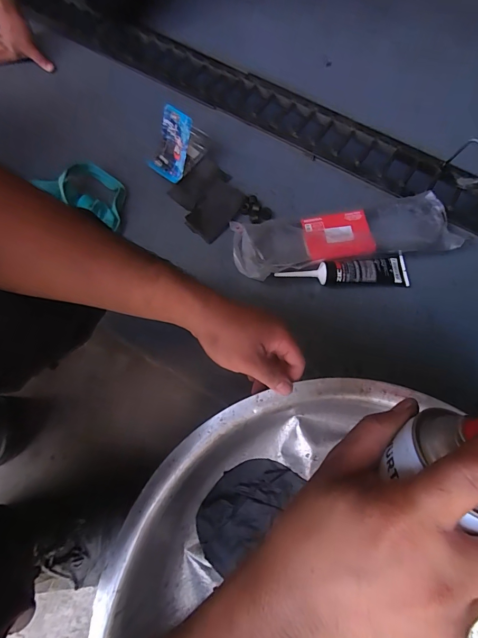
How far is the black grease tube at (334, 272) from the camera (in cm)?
62.1
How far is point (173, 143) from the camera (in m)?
0.660
